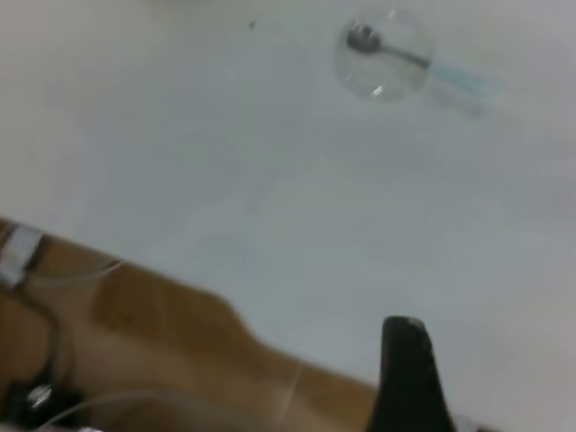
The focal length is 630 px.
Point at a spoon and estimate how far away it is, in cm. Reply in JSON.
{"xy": [364, 41], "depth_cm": 57.3}
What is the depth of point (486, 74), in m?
0.55
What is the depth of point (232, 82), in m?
0.57
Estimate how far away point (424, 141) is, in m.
0.54
